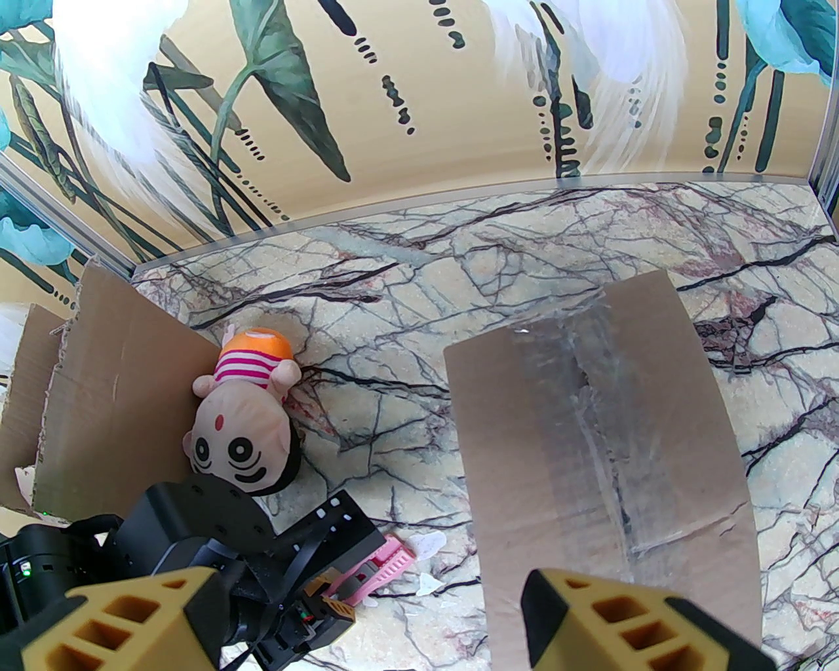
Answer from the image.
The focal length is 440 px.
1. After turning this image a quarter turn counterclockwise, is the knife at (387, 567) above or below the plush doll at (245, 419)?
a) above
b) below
a
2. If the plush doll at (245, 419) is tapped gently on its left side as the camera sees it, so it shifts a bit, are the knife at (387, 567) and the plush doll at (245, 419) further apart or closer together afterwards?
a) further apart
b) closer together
b
